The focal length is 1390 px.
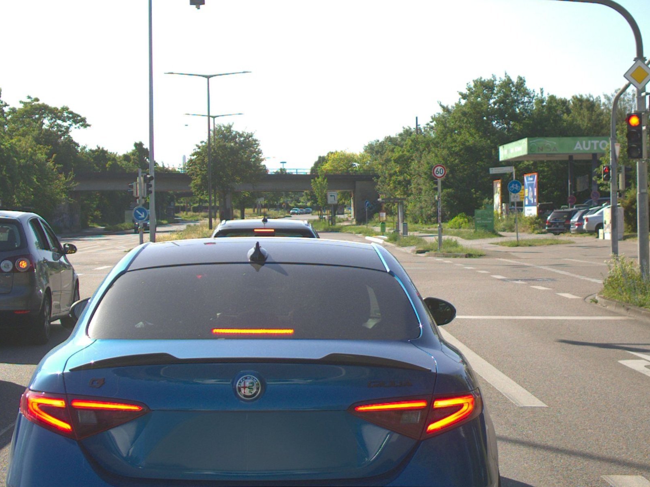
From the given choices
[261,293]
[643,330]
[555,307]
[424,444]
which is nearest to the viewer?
[424,444]

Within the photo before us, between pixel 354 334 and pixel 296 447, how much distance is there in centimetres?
59

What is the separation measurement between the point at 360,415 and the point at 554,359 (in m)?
11.1

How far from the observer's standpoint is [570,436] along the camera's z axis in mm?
9880

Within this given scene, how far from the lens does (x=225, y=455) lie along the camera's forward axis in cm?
468

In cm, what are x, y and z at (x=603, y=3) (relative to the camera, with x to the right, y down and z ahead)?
(492, -423, 2468)

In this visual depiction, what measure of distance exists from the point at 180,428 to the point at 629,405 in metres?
7.69

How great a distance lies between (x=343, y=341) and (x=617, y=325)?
15943 mm

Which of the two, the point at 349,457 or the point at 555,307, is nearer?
the point at 349,457

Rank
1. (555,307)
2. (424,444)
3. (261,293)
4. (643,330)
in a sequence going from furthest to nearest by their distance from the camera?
(555,307) > (643,330) > (261,293) > (424,444)

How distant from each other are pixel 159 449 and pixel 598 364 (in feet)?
35.6

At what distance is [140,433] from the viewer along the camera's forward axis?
463 cm

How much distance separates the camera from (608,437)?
388 inches

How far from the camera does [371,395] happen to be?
459 cm

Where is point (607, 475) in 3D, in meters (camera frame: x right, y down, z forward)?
(1.68, 1.37, 8.29)

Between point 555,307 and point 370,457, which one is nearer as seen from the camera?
point 370,457

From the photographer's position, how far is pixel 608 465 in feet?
28.4

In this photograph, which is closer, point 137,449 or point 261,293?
point 137,449

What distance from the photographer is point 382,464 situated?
15.1ft

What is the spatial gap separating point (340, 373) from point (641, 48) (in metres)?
21.3

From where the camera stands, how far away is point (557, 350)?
16.4m

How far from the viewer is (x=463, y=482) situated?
15.2ft

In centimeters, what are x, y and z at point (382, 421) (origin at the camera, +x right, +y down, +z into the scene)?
(19, 58, 460)
